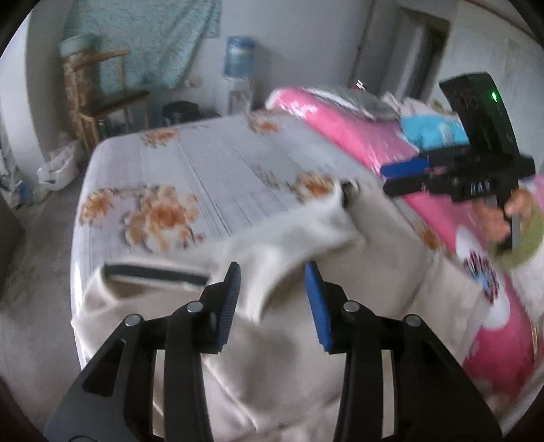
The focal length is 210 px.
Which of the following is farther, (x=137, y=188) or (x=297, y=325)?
(x=137, y=188)

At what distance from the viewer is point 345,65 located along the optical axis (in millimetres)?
1874

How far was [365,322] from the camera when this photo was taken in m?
0.069

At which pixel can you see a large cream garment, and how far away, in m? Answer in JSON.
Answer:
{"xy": [289, 358], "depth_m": 0.172}

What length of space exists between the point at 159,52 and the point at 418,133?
1.823 meters

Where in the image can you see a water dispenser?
[239,65]

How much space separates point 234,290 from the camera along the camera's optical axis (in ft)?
0.340

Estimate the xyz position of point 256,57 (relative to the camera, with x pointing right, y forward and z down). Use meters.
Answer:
(-0.139, 1.494, -1.471)

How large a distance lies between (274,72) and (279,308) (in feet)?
6.904

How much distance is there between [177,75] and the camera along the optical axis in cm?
130.2

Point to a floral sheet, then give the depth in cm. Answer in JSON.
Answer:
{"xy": [203, 161], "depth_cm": 38.6}

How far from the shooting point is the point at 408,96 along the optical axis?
8.072ft

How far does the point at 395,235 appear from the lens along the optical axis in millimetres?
300

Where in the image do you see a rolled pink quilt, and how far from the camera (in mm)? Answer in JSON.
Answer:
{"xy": [341, 134], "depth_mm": 548}

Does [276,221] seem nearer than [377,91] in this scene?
Yes

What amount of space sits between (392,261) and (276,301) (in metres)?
0.173

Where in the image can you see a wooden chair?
(99, 99)

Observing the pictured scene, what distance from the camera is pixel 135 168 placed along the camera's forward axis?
34.0 cm

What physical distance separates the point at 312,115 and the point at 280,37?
1563mm

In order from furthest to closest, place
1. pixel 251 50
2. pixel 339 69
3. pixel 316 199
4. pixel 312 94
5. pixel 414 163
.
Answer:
pixel 339 69, pixel 251 50, pixel 312 94, pixel 316 199, pixel 414 163

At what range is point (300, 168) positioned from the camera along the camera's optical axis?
420 mm

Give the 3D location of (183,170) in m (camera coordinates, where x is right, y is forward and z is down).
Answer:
(-0.163, 0.356, -0.091)
